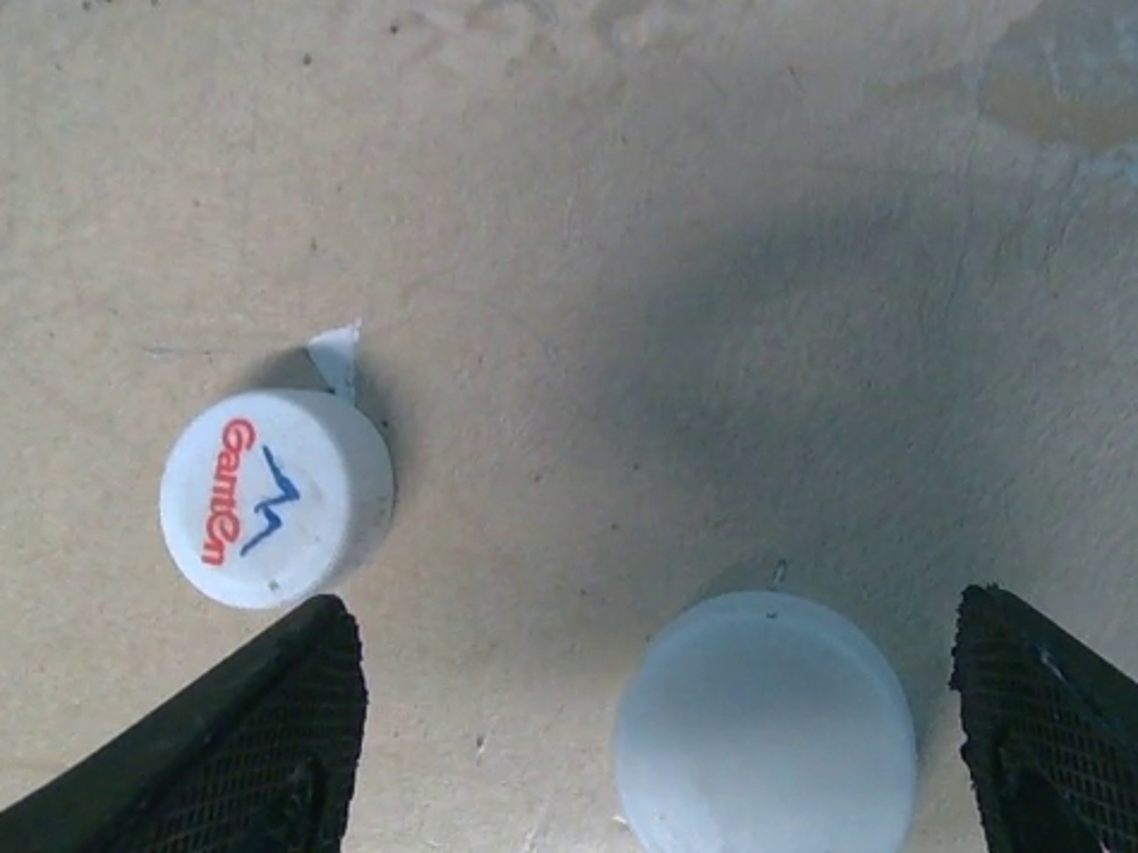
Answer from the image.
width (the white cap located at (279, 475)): 3 centimeters
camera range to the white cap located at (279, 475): 13 centimeters
